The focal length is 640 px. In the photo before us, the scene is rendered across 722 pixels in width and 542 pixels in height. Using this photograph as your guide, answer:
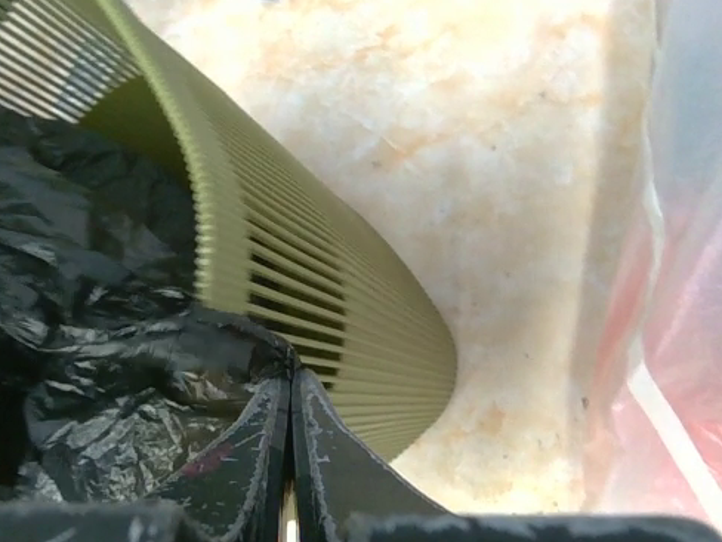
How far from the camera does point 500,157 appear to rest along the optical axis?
1.479 ft

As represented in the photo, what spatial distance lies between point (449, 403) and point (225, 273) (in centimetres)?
28.8

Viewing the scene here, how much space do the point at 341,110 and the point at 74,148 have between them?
266mm

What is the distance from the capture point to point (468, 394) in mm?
425

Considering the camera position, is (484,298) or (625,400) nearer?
(625,400)

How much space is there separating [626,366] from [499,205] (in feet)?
0.67

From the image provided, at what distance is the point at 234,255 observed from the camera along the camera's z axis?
0.577 ft

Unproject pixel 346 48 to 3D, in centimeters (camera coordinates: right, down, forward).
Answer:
(-1.3, -18.0, 52.4)

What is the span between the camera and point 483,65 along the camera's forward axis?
0.47 meters

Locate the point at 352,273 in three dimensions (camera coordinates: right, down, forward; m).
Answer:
(-0.004, 0.001, 0.269)

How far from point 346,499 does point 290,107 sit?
492 mm

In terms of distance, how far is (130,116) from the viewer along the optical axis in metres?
0.33

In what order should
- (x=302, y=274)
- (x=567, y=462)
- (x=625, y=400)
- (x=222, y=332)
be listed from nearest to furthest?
1. (x=222, y=332)
2. (x=302, y=274)
3. (x=625, y=400)
4. (x=567, y=462)

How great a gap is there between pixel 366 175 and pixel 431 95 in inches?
2.96

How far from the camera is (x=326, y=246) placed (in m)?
0.25

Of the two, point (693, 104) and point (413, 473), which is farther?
point (413, 473)

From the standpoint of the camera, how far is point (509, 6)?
472 mm

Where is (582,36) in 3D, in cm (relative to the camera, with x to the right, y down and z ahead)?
(14.7, -15.7, 44.5)

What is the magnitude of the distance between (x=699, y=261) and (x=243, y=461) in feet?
0.65

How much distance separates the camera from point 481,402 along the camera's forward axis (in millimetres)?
421

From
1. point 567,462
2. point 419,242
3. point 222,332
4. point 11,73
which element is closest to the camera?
point 222,332

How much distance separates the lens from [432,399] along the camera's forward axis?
39.0 cm

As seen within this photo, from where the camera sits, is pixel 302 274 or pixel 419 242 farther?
pixel 419 242
